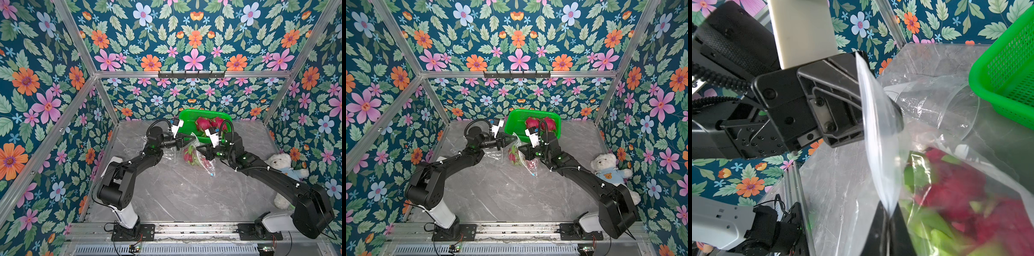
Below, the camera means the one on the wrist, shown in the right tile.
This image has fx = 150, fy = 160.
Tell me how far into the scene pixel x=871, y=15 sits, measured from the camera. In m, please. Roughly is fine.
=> Looks like 0.63 m.
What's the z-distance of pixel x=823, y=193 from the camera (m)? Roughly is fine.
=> Close to 0.51 m.
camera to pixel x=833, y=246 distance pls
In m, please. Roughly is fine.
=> Looks like 0.39 m.
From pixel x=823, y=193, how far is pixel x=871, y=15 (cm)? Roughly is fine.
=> I get 67 cm.
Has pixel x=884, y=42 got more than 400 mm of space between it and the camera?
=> yes
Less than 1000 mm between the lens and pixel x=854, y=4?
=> yes
